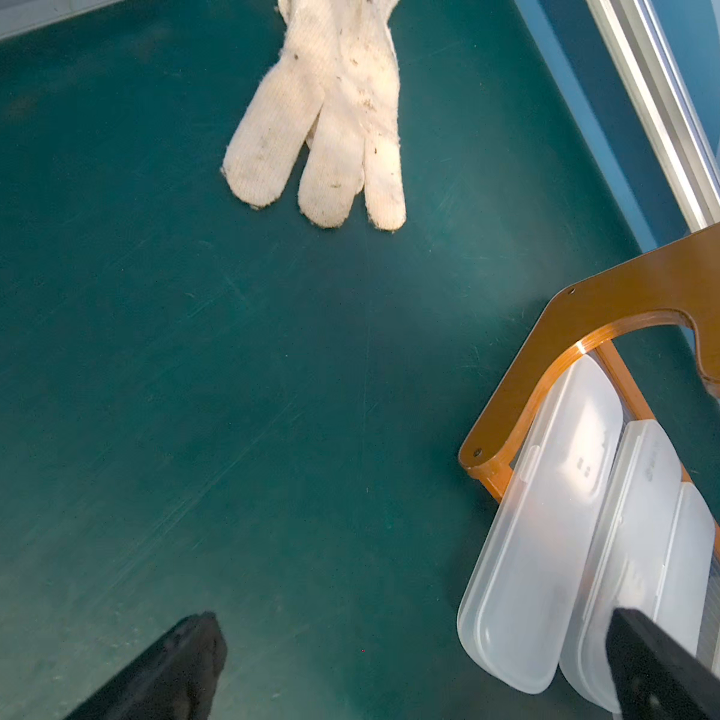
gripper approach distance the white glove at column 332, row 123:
20.4 cm
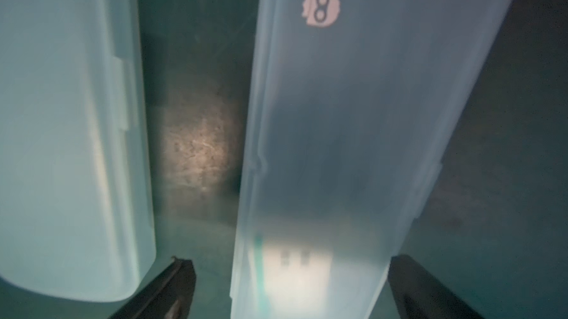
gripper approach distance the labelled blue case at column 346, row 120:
2.7 cm
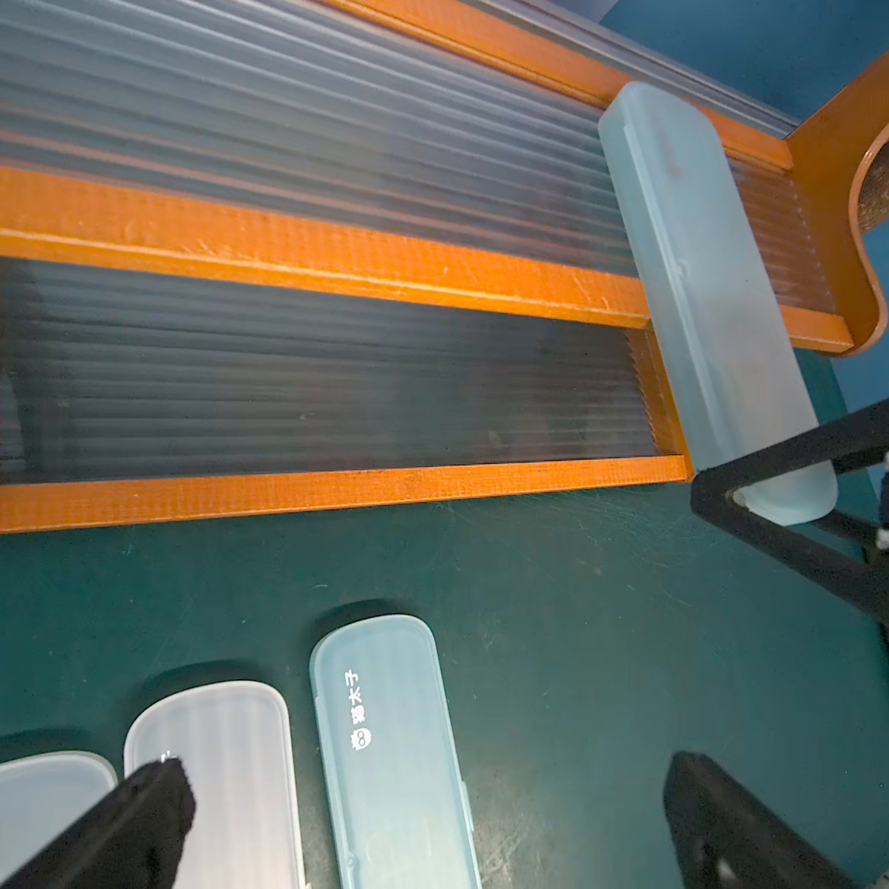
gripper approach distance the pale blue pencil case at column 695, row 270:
17.6 cm
